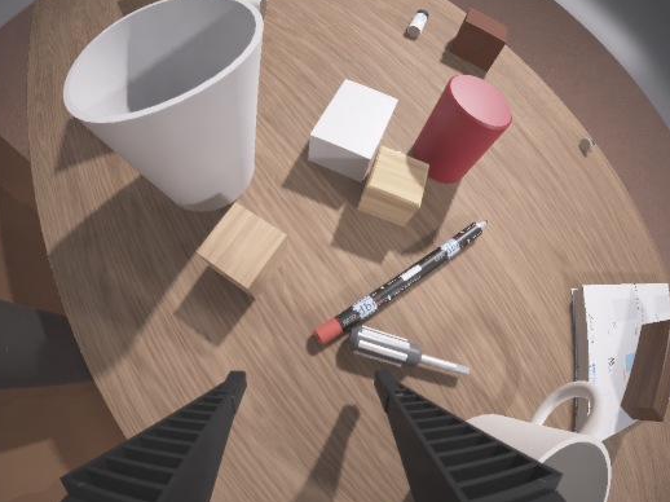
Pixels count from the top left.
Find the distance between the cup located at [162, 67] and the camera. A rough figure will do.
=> about 6 inches
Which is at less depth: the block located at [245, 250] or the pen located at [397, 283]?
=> the block
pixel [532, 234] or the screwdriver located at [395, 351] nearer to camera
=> the screwdriver located at [395, 351]
